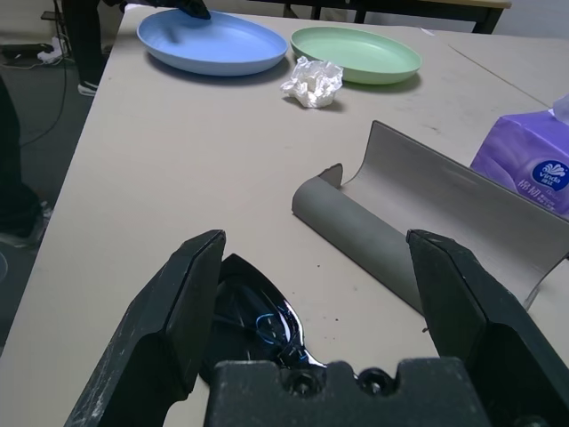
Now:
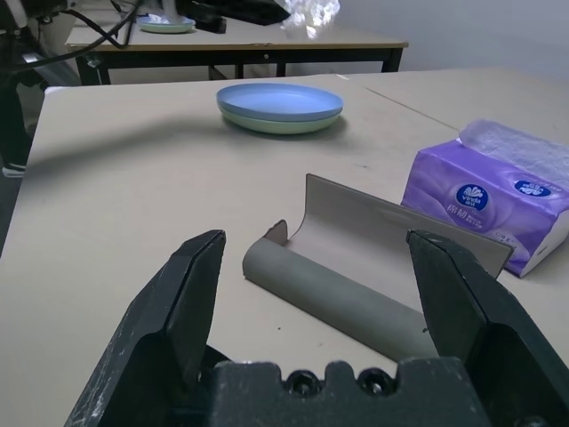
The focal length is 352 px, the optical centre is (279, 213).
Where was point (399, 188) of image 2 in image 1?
[470, 153]
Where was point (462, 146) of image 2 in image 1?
[554, 118]
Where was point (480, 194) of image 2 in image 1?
[562, 173]
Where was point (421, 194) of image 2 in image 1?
[492, 164]
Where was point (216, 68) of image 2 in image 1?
[291, 6]
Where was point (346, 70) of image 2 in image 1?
[431, 29]
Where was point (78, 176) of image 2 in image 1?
[147, 93]
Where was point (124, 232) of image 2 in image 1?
[183, 151]
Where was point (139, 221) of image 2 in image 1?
[198, 144]
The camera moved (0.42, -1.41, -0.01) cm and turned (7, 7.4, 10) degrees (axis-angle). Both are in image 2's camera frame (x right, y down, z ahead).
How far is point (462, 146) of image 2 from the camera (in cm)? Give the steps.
Match in image 1: (554, 118)
Lens distortion: small
Corrected for the turn = (554, 118) rotated by (-7, -7.4, -10) degrees = (466, 131)
Disparity in y = 131 - 146 = -15 px
Pixels from centre = 131 - 213 = -82 px
Depth = (focal length × move down - pixels from centre × move ahead) / disparity = (352 × (-1.41) - (-82) × (-0.01)) / (-15) = (-496.32 - 0.82) / (-15) = -497.14 / (-15) = 33.1 cm
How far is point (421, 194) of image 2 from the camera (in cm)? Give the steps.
Match in image 1: (492, 164)
Lens distortion: small
Corrected for the turn = (492, 164) rotated by (-7, -7.4, -10) degrees = (425, 179)
Disparity in y = 179 - 194 = -15 px
Pixels from centre = 179 - 213 = -34 px
Depth = (focal length × move down - pixels from centre × move ahead) / disparity = (352 × (-1.41) - (-34) × (-0.01)) / (-15) = (-496.32 - 0.34) / (-15) = -496.66 / (-15) = 33.1 cm
